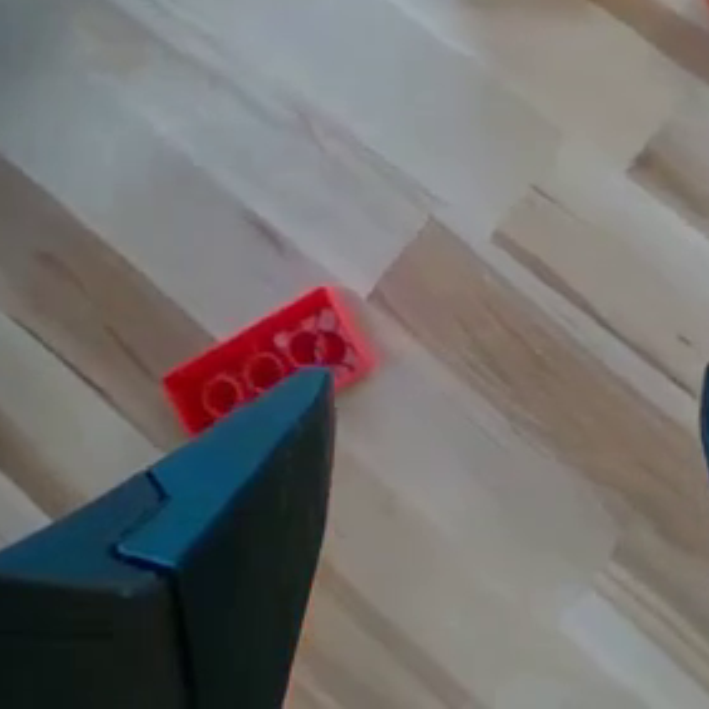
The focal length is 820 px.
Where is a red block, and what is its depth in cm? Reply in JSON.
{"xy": [270, 358], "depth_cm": 26.8}
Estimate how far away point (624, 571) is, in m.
0.271
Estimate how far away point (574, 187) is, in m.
0.288
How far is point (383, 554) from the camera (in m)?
0.279
